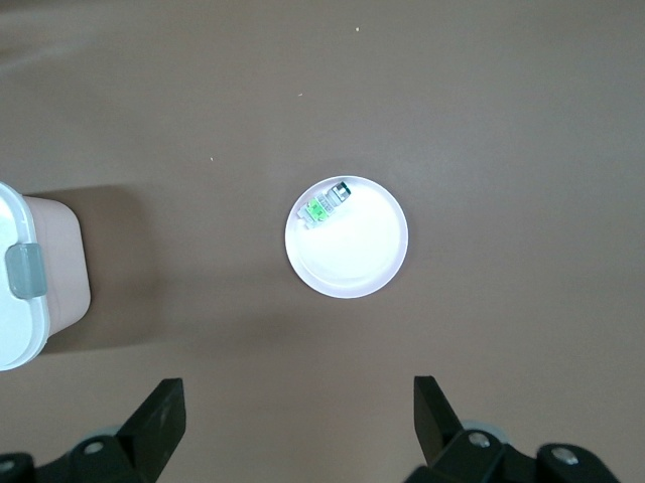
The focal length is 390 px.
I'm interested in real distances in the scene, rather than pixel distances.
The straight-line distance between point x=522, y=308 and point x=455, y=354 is 12.7 centimetres.
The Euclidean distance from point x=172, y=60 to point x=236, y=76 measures 10.1 centimetres.
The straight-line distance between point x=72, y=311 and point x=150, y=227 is 16.2 centimetres.
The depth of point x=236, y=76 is 59.0 centimetres.
